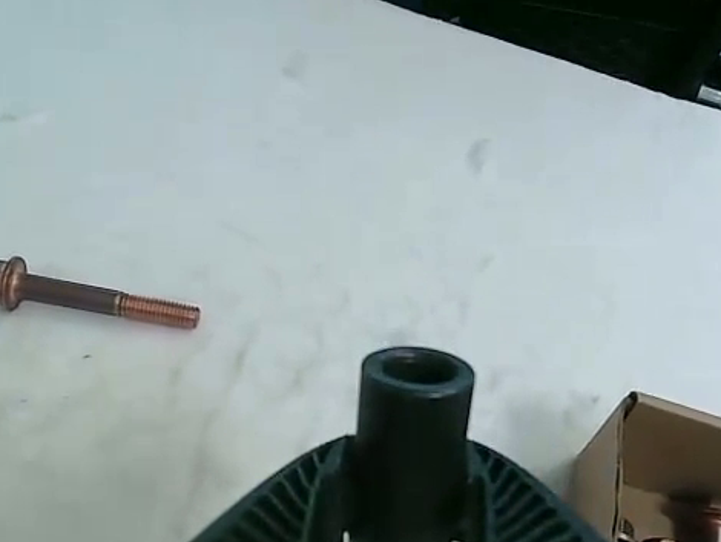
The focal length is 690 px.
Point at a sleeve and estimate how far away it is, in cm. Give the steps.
Position in the image: (413, 459)
Edges: (353, 457), (466, 467)
Size in pixels = √((466 - 353)² + (467 - 457)²) = 113 px
Physical size ≈ 2.1 cm
Distance = focal length × physical size / size in pixels = 690 × 2.1 / 113 = 12.8 cm
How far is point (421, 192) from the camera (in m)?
0.350
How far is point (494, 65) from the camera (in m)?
0.437
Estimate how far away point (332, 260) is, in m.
0.310
